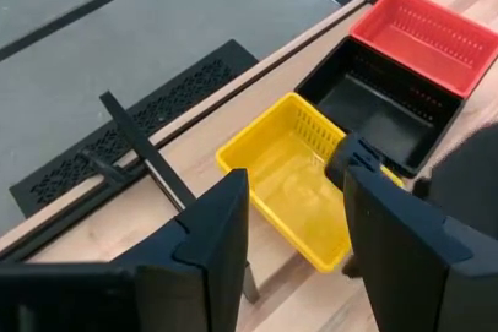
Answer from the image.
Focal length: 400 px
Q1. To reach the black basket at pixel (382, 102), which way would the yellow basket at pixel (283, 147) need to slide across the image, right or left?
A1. right

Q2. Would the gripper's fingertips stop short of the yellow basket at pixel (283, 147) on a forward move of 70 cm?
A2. no

